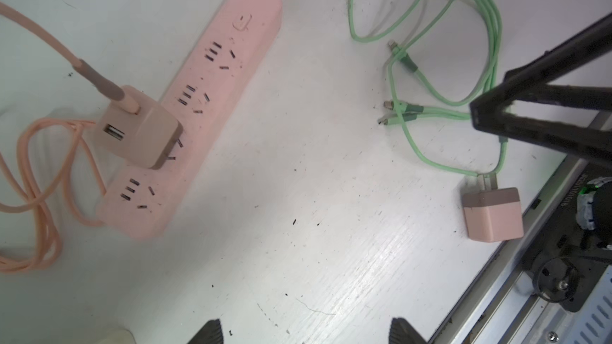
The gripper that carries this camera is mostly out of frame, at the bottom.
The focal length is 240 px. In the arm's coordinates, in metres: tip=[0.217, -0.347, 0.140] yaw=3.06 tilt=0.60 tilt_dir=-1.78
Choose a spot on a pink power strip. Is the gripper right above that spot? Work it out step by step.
Pink power strip: pixel (144, 196)
Spot straight below the gripper: (295, 272)
Offset right in the image ≈ -0.120 m
Offset up in the image ≈ 0.062 m
Image right, in the arm's axes = (cos(yaw), sin(yaw)) = (cos(3.06), sin(3.06)) = (-0.997, 0.082)
Image up, in the arm's axes = (-sin(yaw), cos(yaw)) = (-0.082, -0.997)
Move = offset right · image right + offset up · image up = -0.120 · (-0.997, 0.082) + 0.062 · (-0.082, -0.997) = (0.115, -0.072) m
New position = tip + move = (0.217, -0.347) + (0.115, -0.072) = (0.332, -0.419) m
Length of the move = √(0.115² + (-0.072)²) = 0.136 m
Lined up (within 0.02 m)? 0.136 ≥ 0.02, so no
